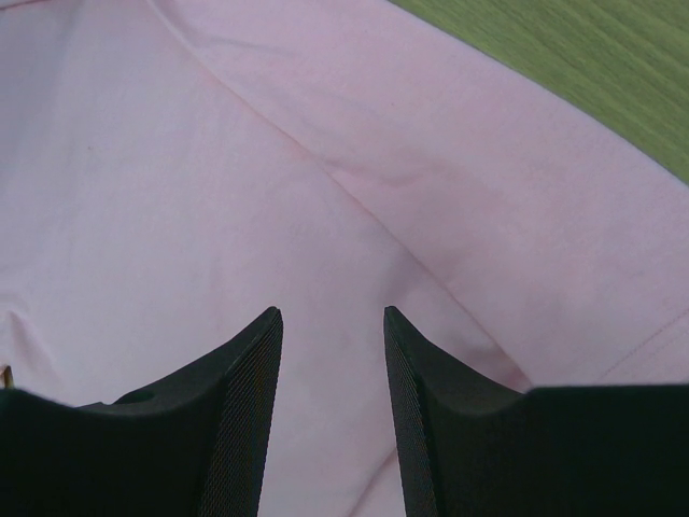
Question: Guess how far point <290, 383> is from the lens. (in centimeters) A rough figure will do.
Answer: 25 cm

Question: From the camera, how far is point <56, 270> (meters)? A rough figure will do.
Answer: 0.30 m

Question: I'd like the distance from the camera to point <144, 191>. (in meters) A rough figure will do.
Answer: 0.28 m

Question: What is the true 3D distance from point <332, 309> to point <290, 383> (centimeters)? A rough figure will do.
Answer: 5 cm

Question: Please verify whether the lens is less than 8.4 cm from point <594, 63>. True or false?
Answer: false

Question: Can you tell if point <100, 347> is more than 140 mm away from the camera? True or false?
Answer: true

